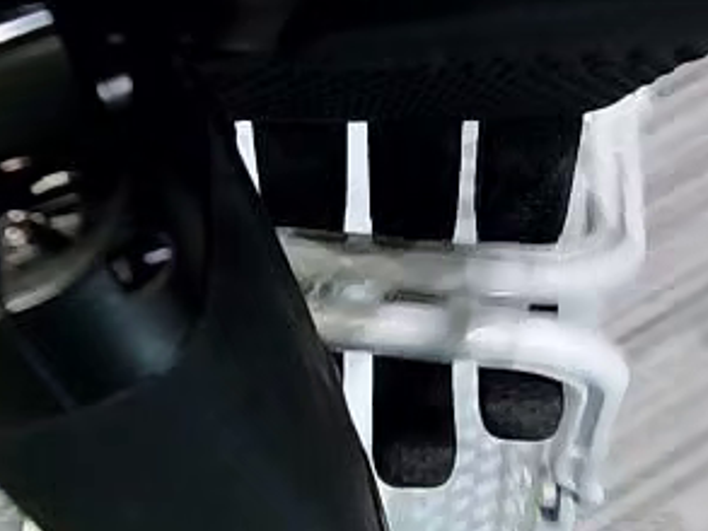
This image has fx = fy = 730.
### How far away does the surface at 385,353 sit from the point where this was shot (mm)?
120 millimeters

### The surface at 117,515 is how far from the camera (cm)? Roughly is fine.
6 centimeters

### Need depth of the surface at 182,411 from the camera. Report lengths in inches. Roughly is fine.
2 inches

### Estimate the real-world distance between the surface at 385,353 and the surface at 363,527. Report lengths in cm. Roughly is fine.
5 centimeters

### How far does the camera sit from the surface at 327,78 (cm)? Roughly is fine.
7 centimeters

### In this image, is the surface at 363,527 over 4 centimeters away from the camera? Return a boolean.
True

